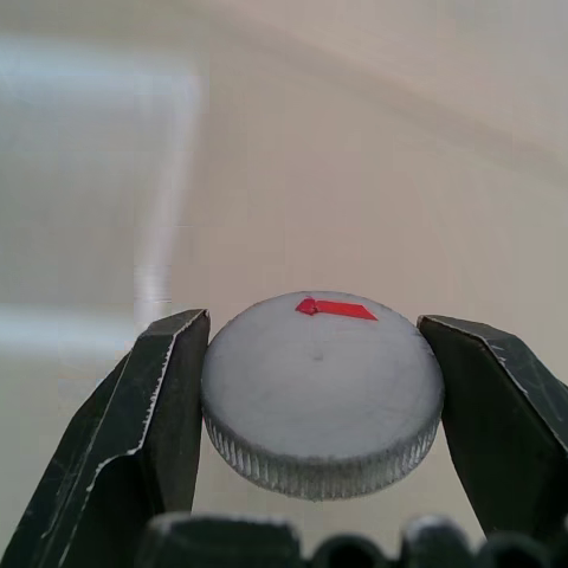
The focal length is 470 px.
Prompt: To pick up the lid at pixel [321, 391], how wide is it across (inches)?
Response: My estimate is 1.7in.

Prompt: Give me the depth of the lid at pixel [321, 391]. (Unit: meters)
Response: Maybe 0.080m.

